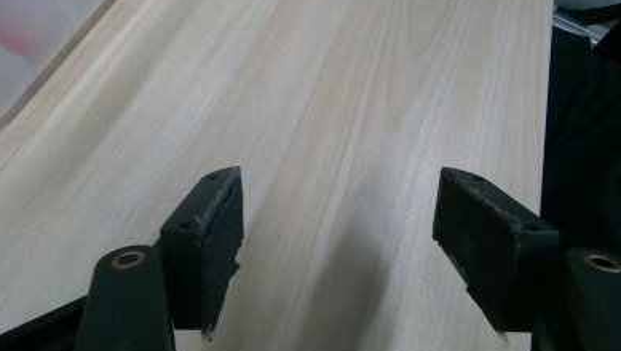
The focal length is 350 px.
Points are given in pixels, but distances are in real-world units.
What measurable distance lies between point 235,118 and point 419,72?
8.7 centimetres

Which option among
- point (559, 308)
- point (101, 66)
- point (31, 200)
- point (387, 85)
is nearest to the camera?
point (559, 308)

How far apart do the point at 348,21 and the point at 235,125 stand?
3.03 inches

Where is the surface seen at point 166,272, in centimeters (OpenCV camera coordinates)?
(-2.8, 1.9, 6.7)

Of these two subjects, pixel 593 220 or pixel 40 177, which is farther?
pixel 593 220

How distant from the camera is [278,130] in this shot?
0.14 meters

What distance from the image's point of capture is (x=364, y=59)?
156 millimetres

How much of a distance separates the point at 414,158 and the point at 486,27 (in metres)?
0.09

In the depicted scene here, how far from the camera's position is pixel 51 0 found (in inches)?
4.31

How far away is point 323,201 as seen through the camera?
0.13 meters

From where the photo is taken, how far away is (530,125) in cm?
16.0

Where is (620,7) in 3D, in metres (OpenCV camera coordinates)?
(0.985, -0.536, 1.092)

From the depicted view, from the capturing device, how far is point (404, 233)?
13.1 centimetres

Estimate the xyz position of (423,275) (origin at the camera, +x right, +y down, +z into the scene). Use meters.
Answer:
(0.041, 0.036, 0.127)

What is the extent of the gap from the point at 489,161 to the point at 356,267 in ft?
0.25

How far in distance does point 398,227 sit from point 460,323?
0.04 metres

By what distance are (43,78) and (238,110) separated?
0.07m

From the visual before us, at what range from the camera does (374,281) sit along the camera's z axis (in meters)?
0.12

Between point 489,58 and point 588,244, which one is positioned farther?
point 588,244

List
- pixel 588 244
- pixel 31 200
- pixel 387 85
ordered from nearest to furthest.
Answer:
pixel 31 200 < pixel 387 85 < pixel 588 244

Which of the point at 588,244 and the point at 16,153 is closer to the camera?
the point at 16,153

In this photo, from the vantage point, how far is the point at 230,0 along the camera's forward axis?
155 mm

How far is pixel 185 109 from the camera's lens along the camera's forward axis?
13.3cm
